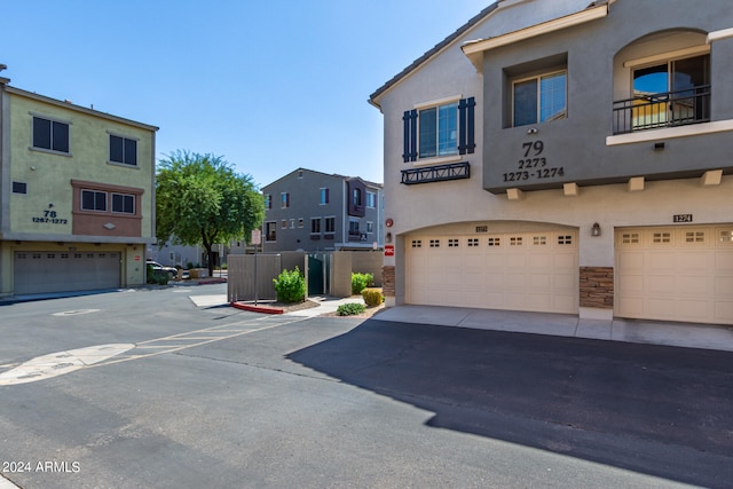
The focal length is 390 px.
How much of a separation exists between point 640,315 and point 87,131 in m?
28.2

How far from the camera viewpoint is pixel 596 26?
9641mm

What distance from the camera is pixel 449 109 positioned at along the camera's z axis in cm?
1283

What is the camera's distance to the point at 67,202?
21828mm

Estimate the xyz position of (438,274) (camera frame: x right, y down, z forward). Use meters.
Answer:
(2.47, 1.03, 13.47)

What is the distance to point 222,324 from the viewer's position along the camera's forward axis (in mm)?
11445

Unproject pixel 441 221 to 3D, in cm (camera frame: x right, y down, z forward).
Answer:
(244, -74, 1271)

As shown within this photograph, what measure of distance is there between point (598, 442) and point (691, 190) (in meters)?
8.16

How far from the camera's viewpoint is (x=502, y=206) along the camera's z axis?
11.6 meters

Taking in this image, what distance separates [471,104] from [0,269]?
78.7 feet

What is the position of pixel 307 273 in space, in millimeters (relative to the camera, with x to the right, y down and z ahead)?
(-2550, 1238, 16906)

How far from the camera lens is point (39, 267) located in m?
21.6

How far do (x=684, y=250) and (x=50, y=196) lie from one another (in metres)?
27.8

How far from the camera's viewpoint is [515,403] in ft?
17.3

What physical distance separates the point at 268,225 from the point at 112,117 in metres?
22.8

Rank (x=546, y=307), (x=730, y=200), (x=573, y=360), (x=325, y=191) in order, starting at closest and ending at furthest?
(x=573, y=360), (x=730, y=200), (x=546, y=307), (x=325, y=191)

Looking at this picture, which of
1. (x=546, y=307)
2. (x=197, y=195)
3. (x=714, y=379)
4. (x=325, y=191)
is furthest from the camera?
(x=325, y=191)

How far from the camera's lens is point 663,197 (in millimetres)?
9656

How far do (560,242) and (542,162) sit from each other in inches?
106

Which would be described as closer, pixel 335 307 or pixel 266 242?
pixel 335 307

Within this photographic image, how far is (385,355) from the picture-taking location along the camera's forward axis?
778cm

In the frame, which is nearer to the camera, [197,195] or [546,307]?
[546,307]
